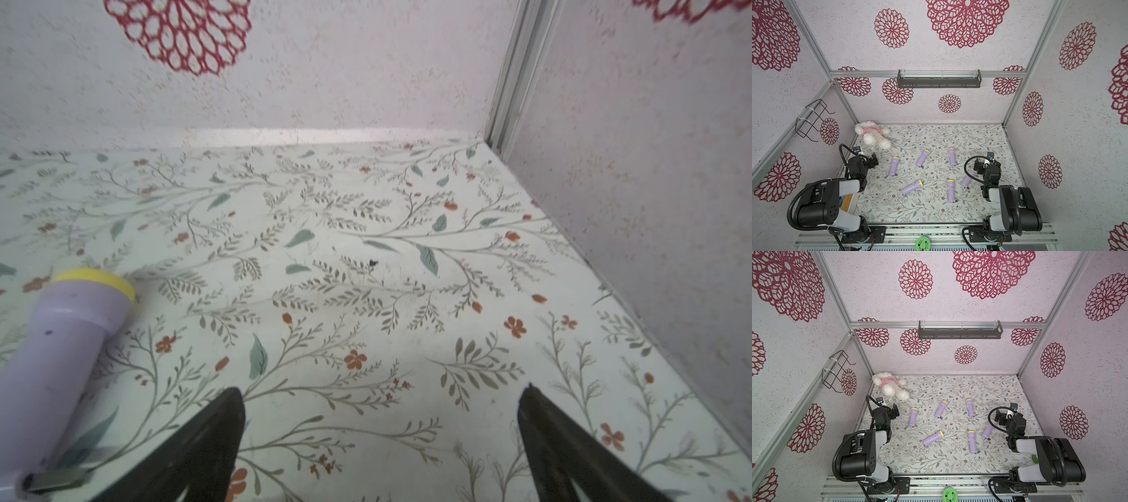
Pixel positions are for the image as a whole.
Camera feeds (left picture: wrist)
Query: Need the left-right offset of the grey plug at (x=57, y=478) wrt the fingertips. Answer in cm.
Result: Left: 17.1 cm
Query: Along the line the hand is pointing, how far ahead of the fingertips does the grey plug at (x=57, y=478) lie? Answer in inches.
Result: 0.7 in
